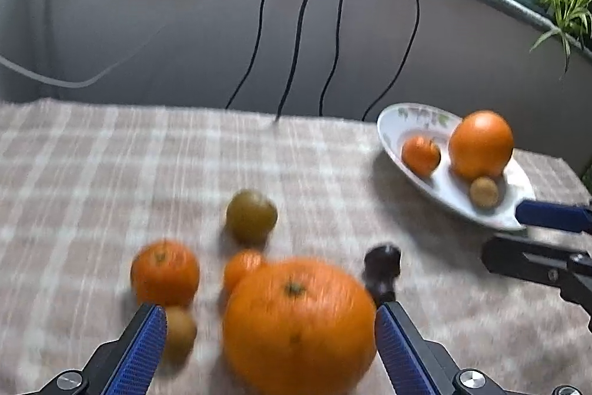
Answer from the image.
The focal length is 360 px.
Operator: Comparing closeness to the camera, which of these claims is a mistake: the large loose orange located at (299, 328) is nearer or the green-brown fruit located at (250, 216) is nearer?
Robot: the green-brown fruit is nearer
Operator: If this photo were rotated a full 360 degrees, would the large loose orange located at (299, 328) end up to the right or left of the small brown fruit located at (179, 331)?
Robot: right
Operator: A tight bounding box around the large loose orange located at (299, 328) must grow to also include the small brown fruit located at (179, 331). Which side edge has to be pushed outward, the left or right one?
Robot: left
